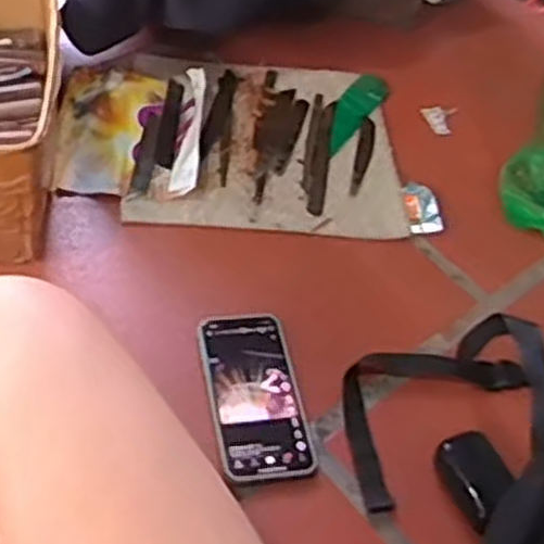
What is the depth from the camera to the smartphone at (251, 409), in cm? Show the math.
Edge pixels: (240, 315), (272, 482)
Physical size parallel to the image plane ≈ 14.9 cm
Size in pixels = √((272 − 240)² + (482 − 315)²) = 170 px
Focal length ≈ 850 px
Depth = focal length × physical size / size in pixels = 850 × 14.9 / 170 = 74.5 cm
